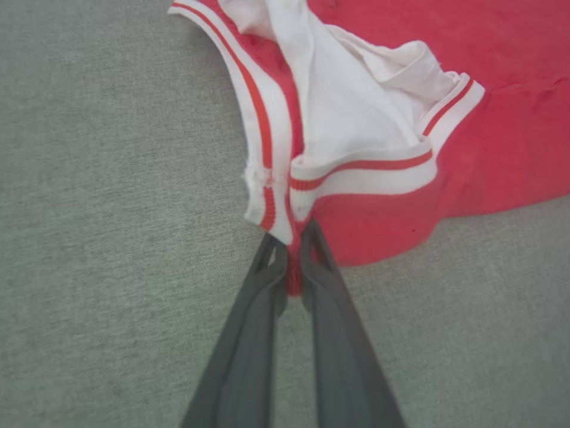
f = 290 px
point (104, 356) range from camera = 13.6 centimetres
measured distance point (104, 356) to point (414, 395) = 14.3 centimetres
nearer to lens (point (452, 19) / point (210, 334)) = point (210, 334)
camera depth of point (232, 163) = 15.9 centimetres
farther one between point (146, 395) and point (47, 193) = point (47, 193)
point (414, 395) z-depth = 13.5 centimetres
distance from point (210, 334) to point (232, 163) = 8.5 centimetres
